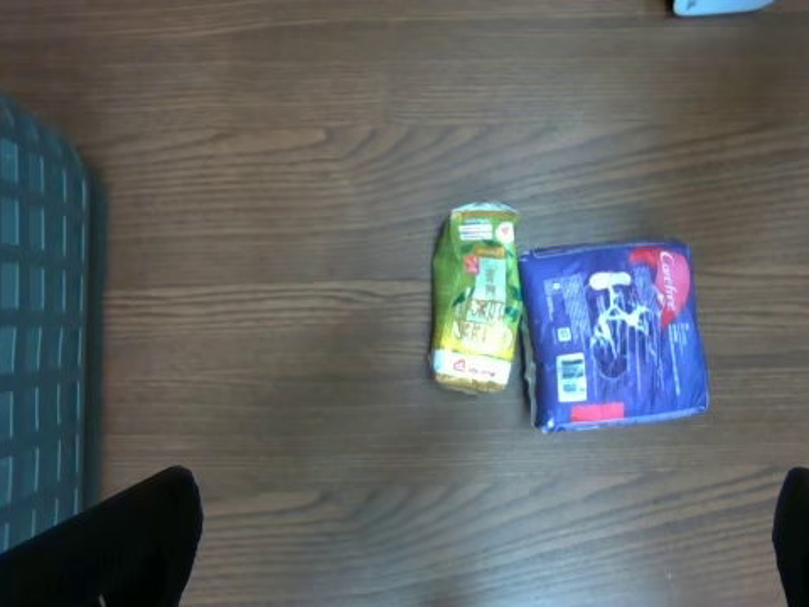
### What's the straight-line gap from fingertip to the grey gridded basket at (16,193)?
About 0.370 m from the grey gridded basket.

### What left-right shift would put the TCP in line with the purple pack?
Should be 0.096 m to the right.

### Along the gripper's pointing direction, how far is the fingertip plane from the purple pack?
0.247 m more.

